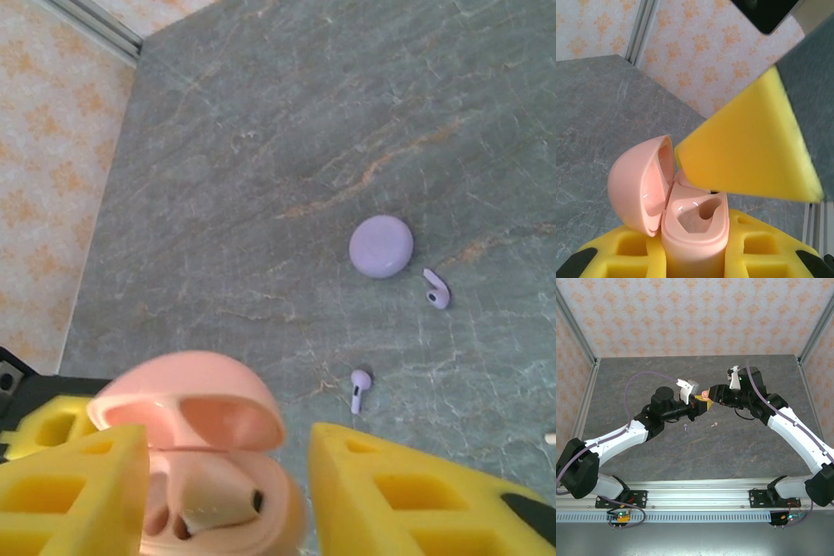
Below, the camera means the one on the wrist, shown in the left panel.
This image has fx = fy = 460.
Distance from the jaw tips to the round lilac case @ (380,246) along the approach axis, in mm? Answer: Around 253 millimetres to go.
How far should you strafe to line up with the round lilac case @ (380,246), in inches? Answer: 4.6 inches right to line up with the round lilac case @ (380,246).
